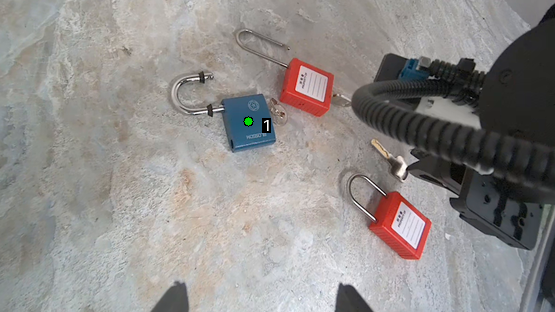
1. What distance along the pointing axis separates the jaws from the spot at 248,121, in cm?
about 18.1 cm
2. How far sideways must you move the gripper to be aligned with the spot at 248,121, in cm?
0.9 cm left
